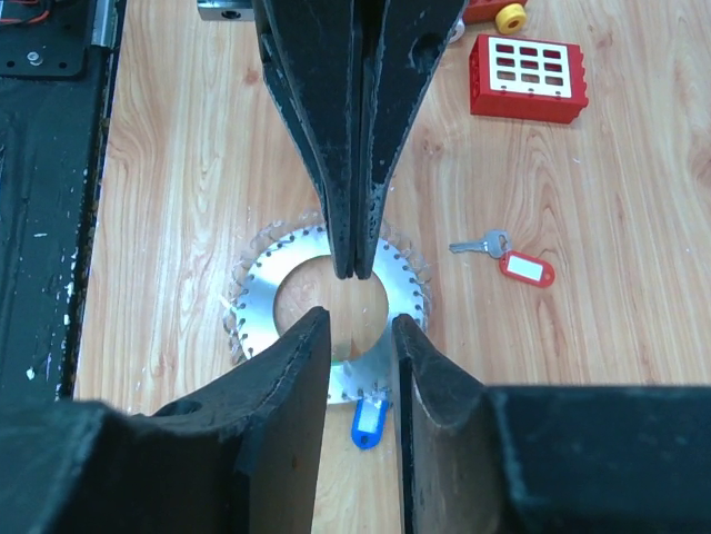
On which side should I place a label so it stays clear of the red-tagged key at pixel (529, 269), right or left?
[A] right
[B] left
[B]
Counting objects from the left edge of the photo, would the red block at pixel (526, 72) be counted before the blue-tagged key at pixel (371, 406)?
[A] yes
[B] no
[B]
Suppose the lens faces north horizontally: is the red block at pixel (526, 72) more to the east or west of the image centre?
[A] west
[B] east
[B]
If the red-tagged key at pixel (529, 269) were pushed sideways toward the image's middle, would it go right or left?
[A] left
[B] right
[A]
